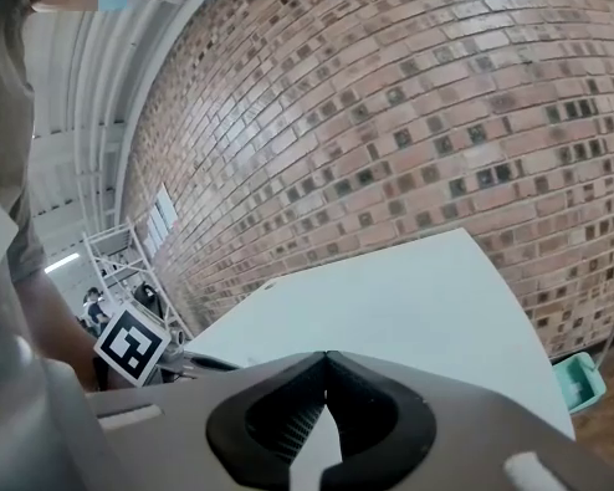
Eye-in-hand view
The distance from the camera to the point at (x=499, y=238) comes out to 37.4 centimetres.
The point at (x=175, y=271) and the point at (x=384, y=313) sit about 187.4 centimetres from each other.
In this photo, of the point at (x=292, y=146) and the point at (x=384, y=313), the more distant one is the point at (x=292, y=146).
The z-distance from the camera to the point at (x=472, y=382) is 10.4 centimetres.
